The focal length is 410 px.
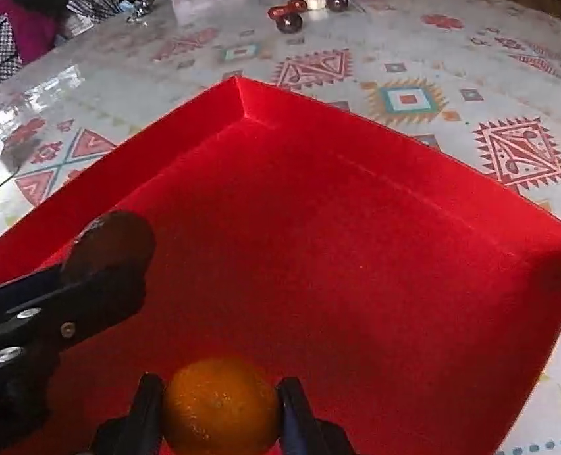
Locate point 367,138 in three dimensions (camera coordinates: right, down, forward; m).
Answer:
(0.047, -0.048, 0.211)

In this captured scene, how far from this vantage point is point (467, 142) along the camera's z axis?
0.244 meters

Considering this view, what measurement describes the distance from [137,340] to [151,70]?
12.47 inches

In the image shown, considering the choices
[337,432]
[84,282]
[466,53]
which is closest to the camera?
[337,432]

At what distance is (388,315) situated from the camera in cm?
16.5

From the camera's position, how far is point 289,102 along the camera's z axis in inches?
9.36

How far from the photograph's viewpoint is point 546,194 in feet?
0.679

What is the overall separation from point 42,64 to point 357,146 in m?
0.551

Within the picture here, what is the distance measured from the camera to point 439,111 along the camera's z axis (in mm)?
271

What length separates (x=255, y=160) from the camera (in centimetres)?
24.5

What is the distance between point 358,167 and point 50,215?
0.177 meters

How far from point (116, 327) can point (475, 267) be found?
6.75 inches

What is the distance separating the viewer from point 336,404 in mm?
141

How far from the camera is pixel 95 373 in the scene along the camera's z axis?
15.7 cm

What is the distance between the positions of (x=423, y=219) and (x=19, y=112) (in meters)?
0.456

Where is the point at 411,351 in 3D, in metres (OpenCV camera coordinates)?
(0.054, 0.048, 0.152)

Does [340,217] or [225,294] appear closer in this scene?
[225,294]

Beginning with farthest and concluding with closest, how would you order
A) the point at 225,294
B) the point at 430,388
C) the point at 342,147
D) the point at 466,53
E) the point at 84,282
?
the point at 466,53, the point at 342,147, the point at 225,294, the point at 430,388, the point at 84,282

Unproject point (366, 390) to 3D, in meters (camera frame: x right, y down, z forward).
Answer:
(0.034, 0.061, 0.143)

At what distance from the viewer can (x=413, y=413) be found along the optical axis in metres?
0.135

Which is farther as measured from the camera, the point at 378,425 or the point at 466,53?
the point at 466,53

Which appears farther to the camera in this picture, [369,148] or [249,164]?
[249,164]

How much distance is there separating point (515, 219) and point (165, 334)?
0.554 ft
